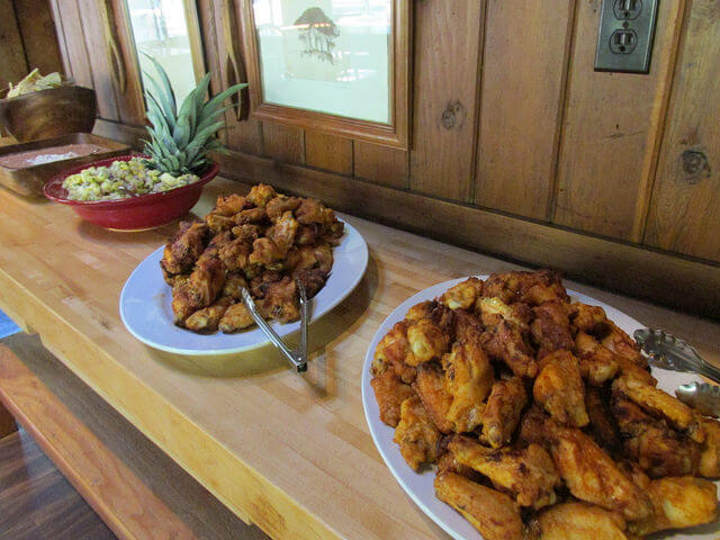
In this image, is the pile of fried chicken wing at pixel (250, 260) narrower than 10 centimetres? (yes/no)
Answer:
no
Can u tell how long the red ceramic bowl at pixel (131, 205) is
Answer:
27.1 centimetres
